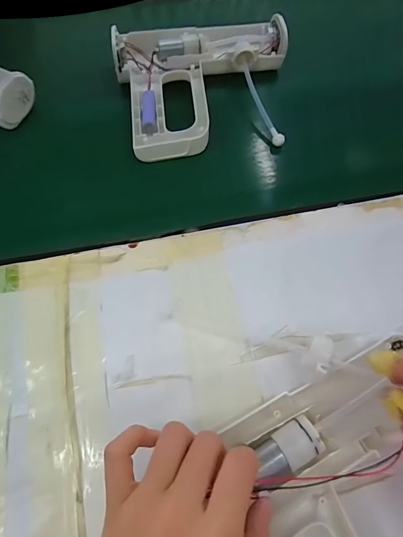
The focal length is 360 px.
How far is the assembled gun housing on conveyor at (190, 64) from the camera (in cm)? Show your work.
Edges: (111, 44), (288, 44)
Real size ≈ 21.2 cm
Size in pixels = 288 − 111 = 177 px
Distance = focal length × real size / size in pixels = 360 × 21.2 / 177 = 43.1 cm
